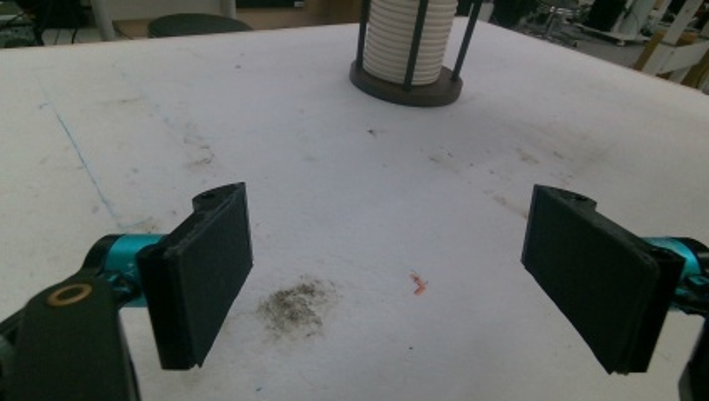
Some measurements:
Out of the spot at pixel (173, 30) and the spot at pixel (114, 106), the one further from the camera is the spot at pixel (173, 30).
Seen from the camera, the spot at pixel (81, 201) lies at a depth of 6.8 inches.
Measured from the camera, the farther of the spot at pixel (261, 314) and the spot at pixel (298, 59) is the spot at pixel (298, 59).
